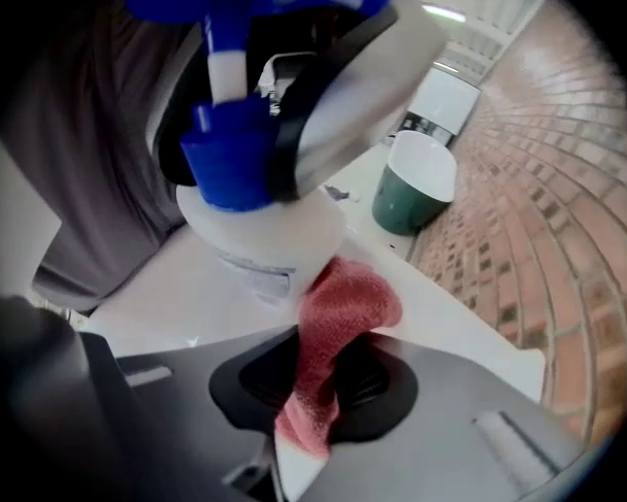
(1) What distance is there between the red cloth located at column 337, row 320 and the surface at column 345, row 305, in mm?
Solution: 9 mm
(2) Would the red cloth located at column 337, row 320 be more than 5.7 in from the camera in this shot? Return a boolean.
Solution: false
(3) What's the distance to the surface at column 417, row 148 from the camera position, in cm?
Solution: 121.2 cm
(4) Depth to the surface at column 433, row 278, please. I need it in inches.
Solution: 24.0 in
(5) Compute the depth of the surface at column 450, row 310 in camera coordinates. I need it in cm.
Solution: 13.5 cm
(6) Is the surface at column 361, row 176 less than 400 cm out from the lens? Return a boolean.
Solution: true
